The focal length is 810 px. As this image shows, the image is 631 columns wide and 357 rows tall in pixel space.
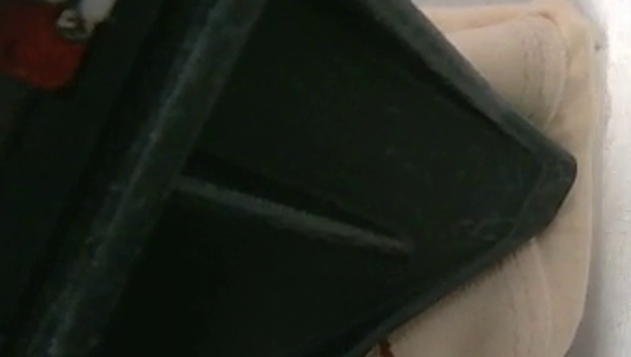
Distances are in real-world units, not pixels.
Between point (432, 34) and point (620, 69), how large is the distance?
0.067 m

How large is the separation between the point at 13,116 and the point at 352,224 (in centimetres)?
4.4

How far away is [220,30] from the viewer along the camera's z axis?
2.32 inches

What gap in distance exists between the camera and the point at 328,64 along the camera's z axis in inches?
3.00

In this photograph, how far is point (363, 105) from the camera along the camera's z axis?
0.082m

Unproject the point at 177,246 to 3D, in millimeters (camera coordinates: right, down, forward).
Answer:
(-11, 6, 74)

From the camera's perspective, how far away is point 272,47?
0.230 ft

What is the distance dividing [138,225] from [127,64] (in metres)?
0.011

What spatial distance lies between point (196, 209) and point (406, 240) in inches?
1.35

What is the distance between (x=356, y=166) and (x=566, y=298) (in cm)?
6.0

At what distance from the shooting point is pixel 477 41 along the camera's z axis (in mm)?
128

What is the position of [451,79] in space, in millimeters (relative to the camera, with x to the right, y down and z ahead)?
(15, -11, 87)

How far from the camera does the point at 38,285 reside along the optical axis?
0.061 m

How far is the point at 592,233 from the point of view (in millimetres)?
139

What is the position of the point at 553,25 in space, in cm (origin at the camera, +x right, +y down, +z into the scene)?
(4.0, -2.6, 13.4)

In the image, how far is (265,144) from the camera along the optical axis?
0.076 metres

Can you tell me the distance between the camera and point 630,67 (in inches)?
5.27

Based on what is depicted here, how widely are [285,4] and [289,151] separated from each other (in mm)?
15
